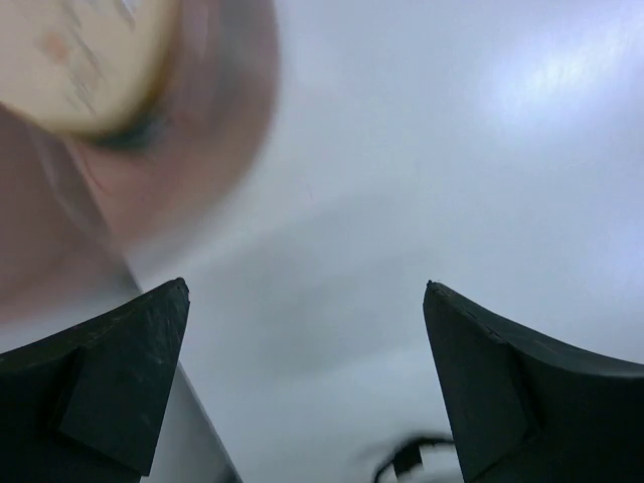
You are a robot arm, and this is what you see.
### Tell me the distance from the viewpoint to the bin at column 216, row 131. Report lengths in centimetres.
approximately 33.8 centimetres

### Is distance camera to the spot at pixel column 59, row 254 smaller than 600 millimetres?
yep

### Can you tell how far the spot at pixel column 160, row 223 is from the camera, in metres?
approximately 0.374 metres

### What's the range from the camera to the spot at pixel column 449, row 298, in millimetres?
approximately 122 millimetres

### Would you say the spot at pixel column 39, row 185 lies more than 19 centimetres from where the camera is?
yep

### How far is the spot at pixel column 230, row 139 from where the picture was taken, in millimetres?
approximately 336 millimetres

